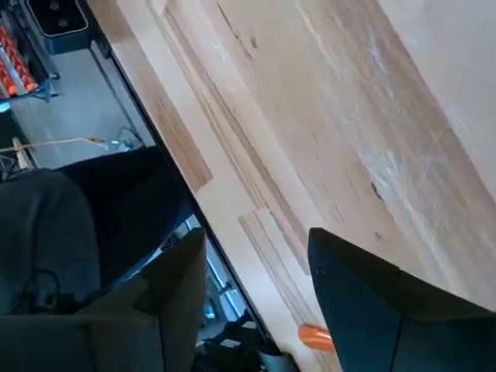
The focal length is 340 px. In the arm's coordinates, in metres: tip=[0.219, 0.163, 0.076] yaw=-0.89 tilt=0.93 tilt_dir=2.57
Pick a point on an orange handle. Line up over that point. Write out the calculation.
Orange handle: pixel (314, 336)
Going straight down, the gripper lands at: (394, 164)
Gap right in the picture ≈ -0.016 m
Gap up in the picture ≈ -0.161 m
Picture right, in the arm's axes = (cos(yaw), sin(yaw)) = (cos(-0.89), sin(-0.89)) = (0.629, -0.777)
Picture up, in the arm's axes = (-sin(yaw), cos(yaw)) = (0.777, 0.629)
Move = gap right × picture right + gap up × picture up = -0.016 × (0.629, -0.777) + (-0.161) × (0.777, 0.629) = (-0.135, -0.089) m
Target = tip + move = (0.219, 0.163) + (-0.135, -0.089) = (0.084, 0.074) m
Distance to move = √((-0.135)² + (-0.089)²) = 0.162 m
Lined up before the move (within 0.02 m)? 0.162 ≥ 0.02, so no
